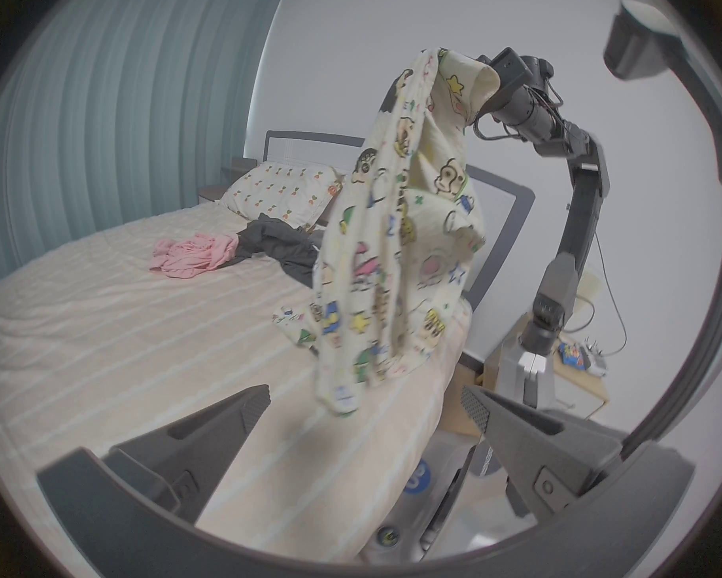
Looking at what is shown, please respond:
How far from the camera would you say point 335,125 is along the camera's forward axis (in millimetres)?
842

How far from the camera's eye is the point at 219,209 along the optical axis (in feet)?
3.051

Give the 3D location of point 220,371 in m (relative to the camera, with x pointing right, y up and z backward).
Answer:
(-0.262, -0.153, -0.321)

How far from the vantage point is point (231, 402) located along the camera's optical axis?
6.9cm

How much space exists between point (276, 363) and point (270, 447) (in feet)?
0.515

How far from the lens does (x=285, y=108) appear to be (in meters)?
0.949

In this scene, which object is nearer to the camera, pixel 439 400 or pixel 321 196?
pixel 439 400

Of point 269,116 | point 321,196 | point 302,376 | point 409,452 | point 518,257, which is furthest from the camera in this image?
point 269,116

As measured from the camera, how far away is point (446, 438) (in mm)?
483

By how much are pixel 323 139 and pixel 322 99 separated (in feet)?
0.809

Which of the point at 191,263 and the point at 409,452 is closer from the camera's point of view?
the point at 409,452

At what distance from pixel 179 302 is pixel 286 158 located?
1.020m

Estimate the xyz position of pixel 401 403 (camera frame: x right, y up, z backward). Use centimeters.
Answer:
(7.8, -22.2, -36.2)

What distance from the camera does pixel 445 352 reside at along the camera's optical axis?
1.665ft

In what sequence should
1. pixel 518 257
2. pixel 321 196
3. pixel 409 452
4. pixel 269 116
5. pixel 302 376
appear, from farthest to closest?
pixel 269 116 → pixel 321 196 → pixel 518 257 → pixel 302 376 → pixel 409 452

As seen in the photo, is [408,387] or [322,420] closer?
[322,420]

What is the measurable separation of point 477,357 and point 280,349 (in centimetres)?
93.9

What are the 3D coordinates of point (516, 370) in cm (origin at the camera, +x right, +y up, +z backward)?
(34.4, -18.3, -36.9)

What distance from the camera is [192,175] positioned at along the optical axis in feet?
3.547

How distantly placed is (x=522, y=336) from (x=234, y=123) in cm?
201.0

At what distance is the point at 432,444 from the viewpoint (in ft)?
1.541

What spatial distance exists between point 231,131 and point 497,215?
178.2 cm

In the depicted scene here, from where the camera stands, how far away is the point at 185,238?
25.04 inches
